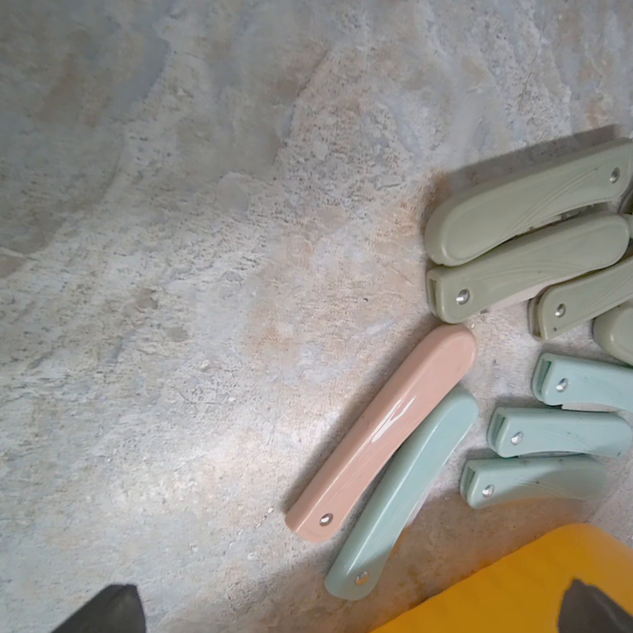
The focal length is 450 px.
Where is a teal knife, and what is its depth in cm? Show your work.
Location: (418, 461)
Endpoints: (337, 596), (464, 389)
Size in pixels = √((464 − 337)² + (596 − 389)²) = 243 px
Actual size ≈ 9.5 cm
Depth = focal length × actual size / size in pixels = 450 × 9.5 / 243 = 17.6 cm
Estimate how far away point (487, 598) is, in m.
0.211
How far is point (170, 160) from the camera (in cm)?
12.4
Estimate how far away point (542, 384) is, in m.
0.206
